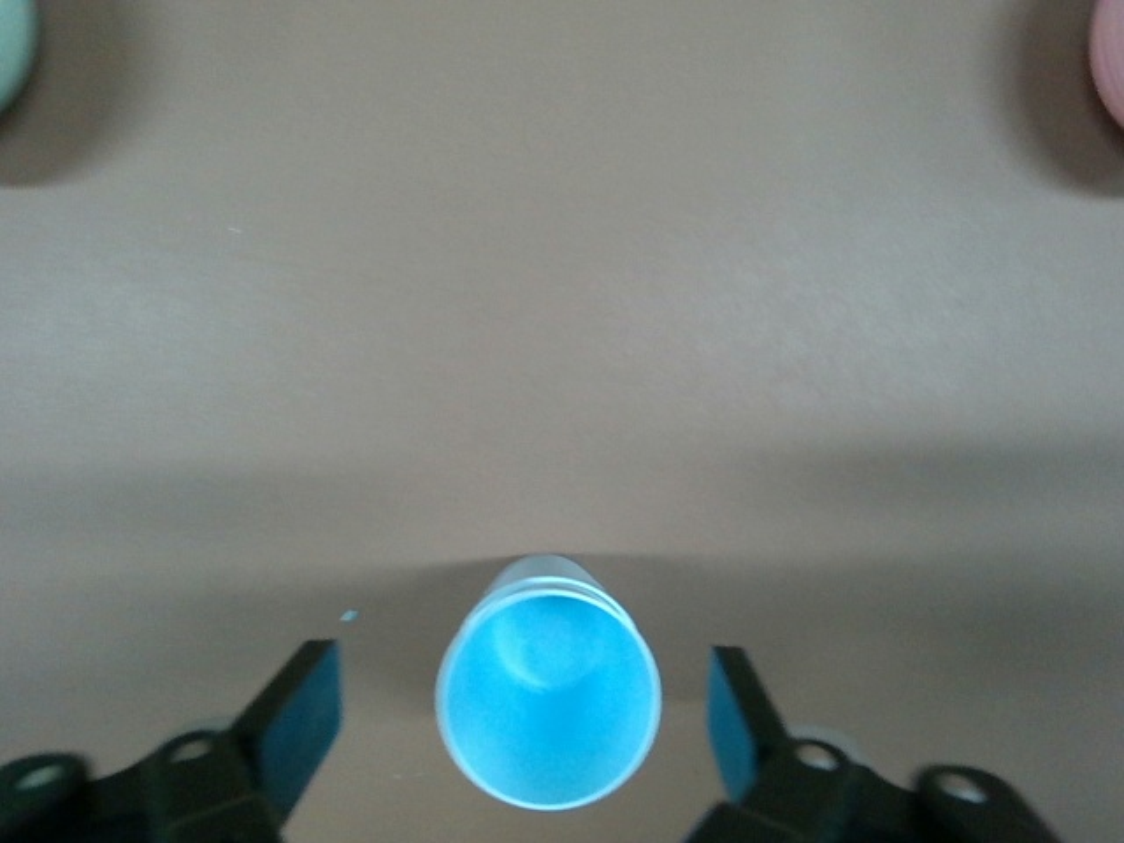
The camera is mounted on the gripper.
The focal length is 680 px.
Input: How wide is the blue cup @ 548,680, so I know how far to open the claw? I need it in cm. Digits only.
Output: 8
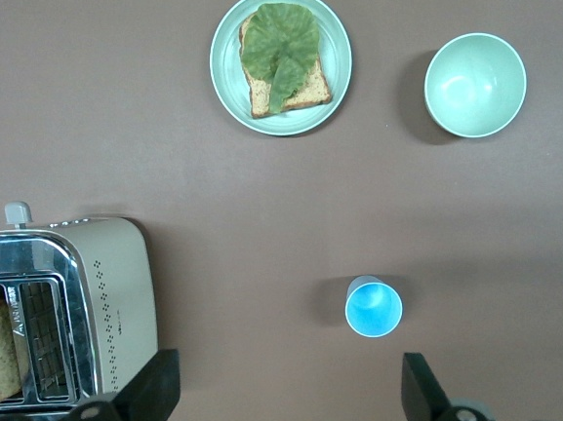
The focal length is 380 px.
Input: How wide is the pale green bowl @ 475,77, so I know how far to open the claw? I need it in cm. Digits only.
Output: 13
